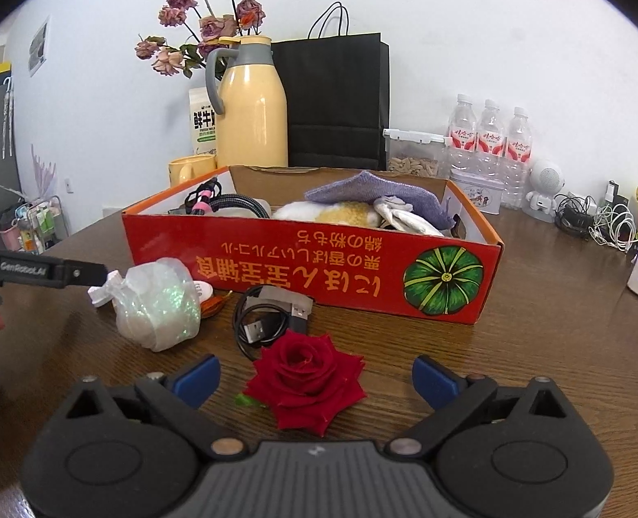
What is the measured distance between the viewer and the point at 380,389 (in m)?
0.17

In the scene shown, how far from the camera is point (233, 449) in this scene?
0.169 feet

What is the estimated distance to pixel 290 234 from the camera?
216 millimetres

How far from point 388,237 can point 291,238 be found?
67mm

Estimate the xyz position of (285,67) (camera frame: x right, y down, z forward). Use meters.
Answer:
(-0.071, -0.419, 0.563)

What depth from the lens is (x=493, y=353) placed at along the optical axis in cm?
19.0

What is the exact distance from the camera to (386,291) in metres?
0.22

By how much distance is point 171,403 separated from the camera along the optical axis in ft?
0.22

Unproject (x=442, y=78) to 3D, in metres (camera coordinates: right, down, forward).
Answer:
(0.268, -0.404, 0.541)

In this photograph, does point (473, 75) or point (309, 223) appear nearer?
point (309, 223)

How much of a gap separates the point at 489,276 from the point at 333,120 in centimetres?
48.7

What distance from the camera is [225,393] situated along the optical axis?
0.16m

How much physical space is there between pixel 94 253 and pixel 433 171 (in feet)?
1.89

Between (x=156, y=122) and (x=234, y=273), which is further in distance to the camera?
(x=156, y=122)

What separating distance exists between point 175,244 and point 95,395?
0.652 ft

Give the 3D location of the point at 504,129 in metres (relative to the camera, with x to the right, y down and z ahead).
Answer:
(0.390, -0.284, 0.515)

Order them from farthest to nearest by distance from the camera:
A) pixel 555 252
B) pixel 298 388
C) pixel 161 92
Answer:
pixel 161 92 > pixel 555 252 > pixel 298 388

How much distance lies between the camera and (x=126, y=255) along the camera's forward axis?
333 millimetres

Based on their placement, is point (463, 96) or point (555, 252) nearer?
point (555, 252)

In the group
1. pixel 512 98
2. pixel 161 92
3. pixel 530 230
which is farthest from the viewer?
pixel 161 92

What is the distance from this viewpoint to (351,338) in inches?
8.21

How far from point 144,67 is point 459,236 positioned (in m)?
1.11

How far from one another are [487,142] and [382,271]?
500mm
